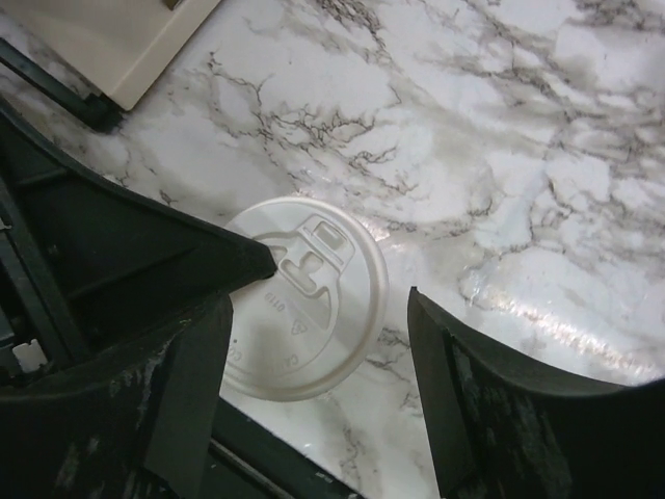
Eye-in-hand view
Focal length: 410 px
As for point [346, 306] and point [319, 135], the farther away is point [319, 135].
